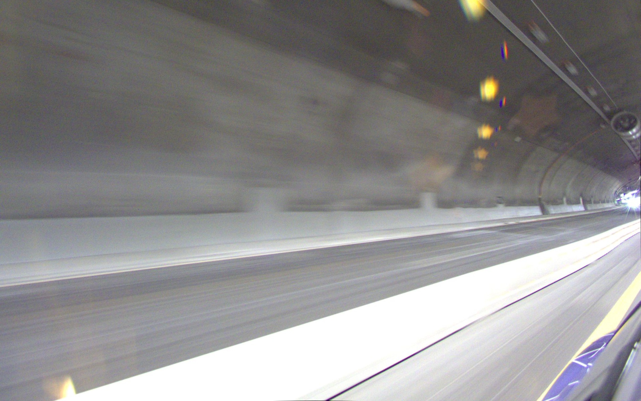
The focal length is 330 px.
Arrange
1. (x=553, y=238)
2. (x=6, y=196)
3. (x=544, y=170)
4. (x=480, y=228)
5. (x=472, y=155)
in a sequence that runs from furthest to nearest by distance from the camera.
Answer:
1. (x=544, y=170)
2. (x=472, y=155)
3. (x=480, y=228)
4. (x=553, y=238)
5. (x=6, y=196)

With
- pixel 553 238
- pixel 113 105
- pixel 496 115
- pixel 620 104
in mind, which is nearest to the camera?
pixel 113 105

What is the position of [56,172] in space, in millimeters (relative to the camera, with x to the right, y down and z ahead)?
(-5755, -520, 7351)

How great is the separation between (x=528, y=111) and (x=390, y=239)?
13.7 m

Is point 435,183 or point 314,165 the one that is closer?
point 314,165

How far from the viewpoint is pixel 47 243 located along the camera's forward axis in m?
7.10

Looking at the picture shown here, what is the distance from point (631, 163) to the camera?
5279 cm

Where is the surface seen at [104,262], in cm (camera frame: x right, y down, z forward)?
(-447, 133, 700)

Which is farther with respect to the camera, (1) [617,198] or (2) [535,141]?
(1) [617,198]

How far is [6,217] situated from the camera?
22.3 feet

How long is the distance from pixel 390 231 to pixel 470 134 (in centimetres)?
825

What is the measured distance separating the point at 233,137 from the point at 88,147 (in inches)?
144

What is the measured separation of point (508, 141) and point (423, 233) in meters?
11.6

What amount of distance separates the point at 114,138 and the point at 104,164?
627mm

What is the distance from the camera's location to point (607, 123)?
85.6 ft

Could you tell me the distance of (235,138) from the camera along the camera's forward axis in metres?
9.98

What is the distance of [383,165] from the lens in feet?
48.1

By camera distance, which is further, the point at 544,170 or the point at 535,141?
the point at 544,170

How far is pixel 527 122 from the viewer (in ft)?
67.2

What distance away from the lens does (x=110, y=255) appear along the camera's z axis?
760 cm

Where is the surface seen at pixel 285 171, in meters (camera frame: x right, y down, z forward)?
(-1.06, -0.82, 11.36)

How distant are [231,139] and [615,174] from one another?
68445mm

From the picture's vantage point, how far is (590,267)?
23.7 ft
